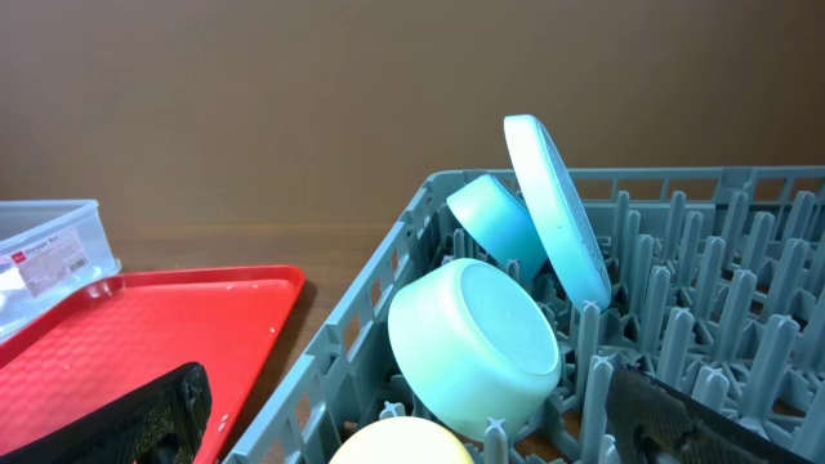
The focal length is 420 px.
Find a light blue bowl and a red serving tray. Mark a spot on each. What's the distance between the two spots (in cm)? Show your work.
Light blue bowl: at (491, 213), depth ≈ 38.1 cm
Red serving tray: at (142, 322), depth ≈ 46.4 cm
Difference in the image plane ≈ 39.2 cm
Depth difference = 46.4 - 38.1 = 8.3 cm
Straight-line distance = √(difference in the image plane² + depth difference²) = √(39.2² + 8.3²) = 40.1 cm
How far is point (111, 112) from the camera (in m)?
0.674
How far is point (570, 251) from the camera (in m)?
0.279
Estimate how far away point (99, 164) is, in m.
0.720
